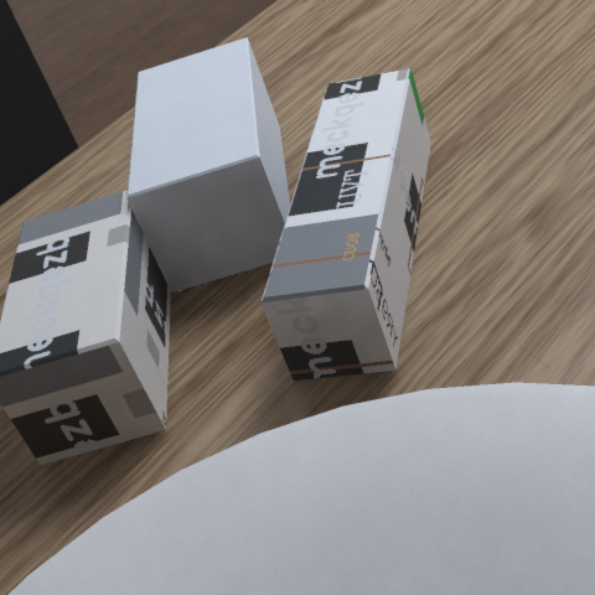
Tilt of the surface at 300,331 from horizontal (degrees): 90 degrees
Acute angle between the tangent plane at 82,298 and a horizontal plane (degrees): 0 degrees
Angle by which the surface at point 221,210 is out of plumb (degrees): 0 degrees
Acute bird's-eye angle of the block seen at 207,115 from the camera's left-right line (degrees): 85 degrees
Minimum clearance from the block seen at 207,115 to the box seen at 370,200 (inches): 0.3 inches
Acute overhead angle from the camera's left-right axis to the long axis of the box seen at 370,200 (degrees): 80 degrees
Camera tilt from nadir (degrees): 54 degrees
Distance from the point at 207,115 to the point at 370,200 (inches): 2.7 inches
